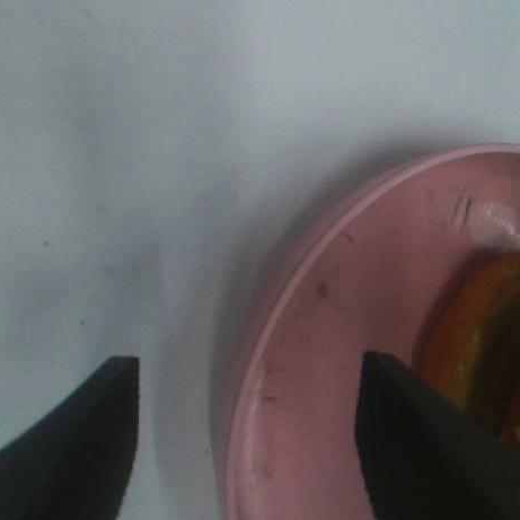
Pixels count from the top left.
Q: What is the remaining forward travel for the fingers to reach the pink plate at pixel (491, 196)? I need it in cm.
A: about 9cm
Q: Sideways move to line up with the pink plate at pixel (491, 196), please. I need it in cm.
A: right 9cm
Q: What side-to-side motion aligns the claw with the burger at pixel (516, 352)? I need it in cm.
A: right 9cm
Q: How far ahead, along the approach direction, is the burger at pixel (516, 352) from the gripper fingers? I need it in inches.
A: about 3in
